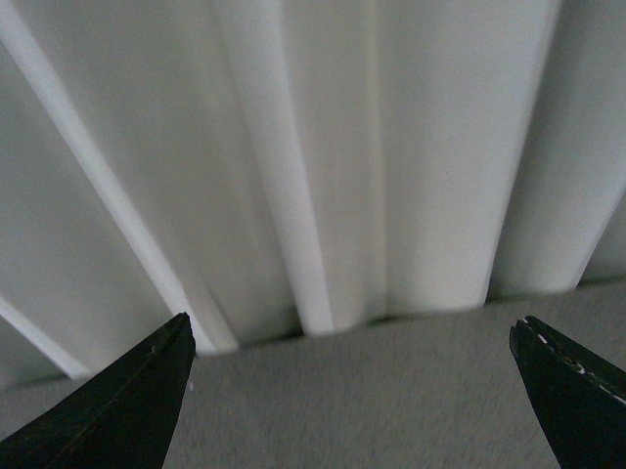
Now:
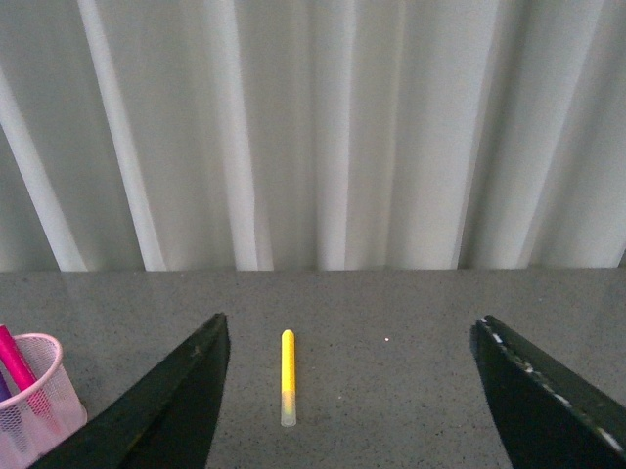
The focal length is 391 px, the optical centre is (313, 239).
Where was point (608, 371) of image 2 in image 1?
out of view
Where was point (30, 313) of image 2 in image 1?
out of view
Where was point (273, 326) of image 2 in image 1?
out of view
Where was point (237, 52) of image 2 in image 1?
[88, 129]
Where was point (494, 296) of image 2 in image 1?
hidden
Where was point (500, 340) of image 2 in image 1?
on the gripper
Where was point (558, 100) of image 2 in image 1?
out of view
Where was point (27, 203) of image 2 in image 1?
out of view
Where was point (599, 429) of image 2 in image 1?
on the gripper
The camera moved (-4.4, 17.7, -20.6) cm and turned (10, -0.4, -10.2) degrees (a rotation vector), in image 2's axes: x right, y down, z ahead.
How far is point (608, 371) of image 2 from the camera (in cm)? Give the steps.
Same point in image 1: out of view, so can't triangulate
Depth by eye ~ 45.7 cm
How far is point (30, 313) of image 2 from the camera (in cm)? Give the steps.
Same point in image 1: out of view, so can't triangulate
Depth by eye ~ 56.8 cm
